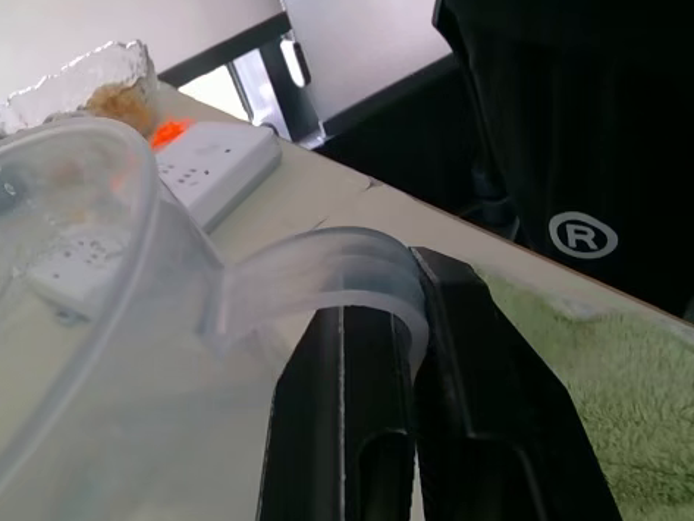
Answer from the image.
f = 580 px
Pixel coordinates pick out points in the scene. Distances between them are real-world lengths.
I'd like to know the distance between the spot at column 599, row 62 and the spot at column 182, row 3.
about 637 millimeters
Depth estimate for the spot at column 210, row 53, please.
about 817 millimeters
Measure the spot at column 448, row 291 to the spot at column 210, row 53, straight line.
about 826 millimeters
